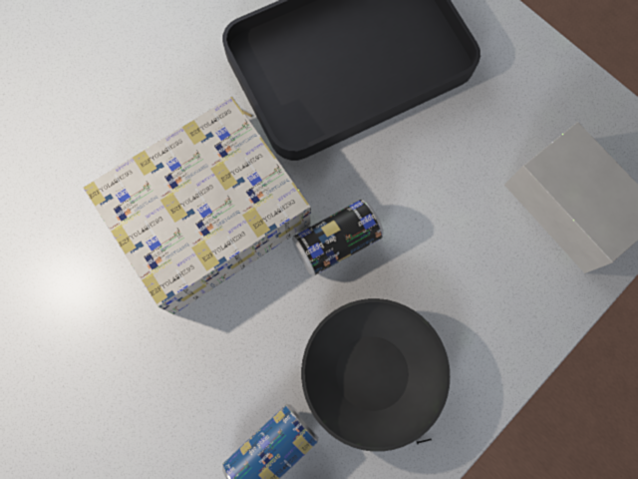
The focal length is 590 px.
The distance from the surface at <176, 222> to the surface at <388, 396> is 38.5 cm.
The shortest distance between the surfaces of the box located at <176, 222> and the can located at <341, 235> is 0.8 cm.
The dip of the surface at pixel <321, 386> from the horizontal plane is 36 deg.
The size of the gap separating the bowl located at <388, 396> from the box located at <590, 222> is 24.5 cm.
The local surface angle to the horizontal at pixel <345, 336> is 30 deg.
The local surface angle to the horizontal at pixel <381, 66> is 0 deg.
